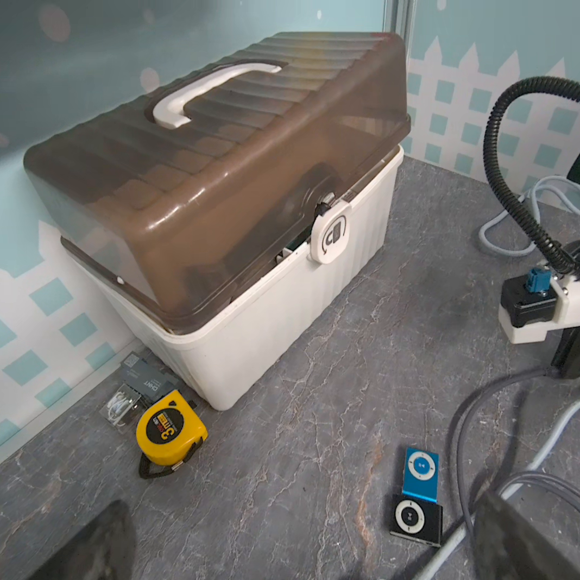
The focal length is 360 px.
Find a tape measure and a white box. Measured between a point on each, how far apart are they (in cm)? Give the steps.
Tape measure: pixel (172, 433), depth ≈ 33.9 cm
White box: pixel (224, 356), depth ≈ 31.0 cm
Offset across the image ≈ 8.8 cm
Depth offset = 33.9 - 31.0 = 2.9 cm
Straight-line distance = √(offset across the image² + depth offset²) = √(8.8² + 2.9²) = 9.3 cm
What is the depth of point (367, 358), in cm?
40.5
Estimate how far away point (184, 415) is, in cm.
35.0
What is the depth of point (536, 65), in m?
0.505
